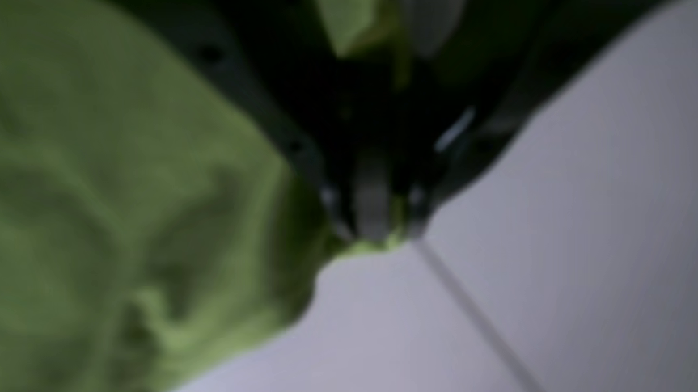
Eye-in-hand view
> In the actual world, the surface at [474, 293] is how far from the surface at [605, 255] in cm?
4.0
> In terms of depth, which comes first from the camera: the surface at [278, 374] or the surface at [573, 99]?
surface at [573, 99]
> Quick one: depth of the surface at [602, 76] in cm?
11.1
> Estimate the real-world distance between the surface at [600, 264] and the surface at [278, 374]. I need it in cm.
10.4
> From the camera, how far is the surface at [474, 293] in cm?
12.8
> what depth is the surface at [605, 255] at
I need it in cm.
12.2
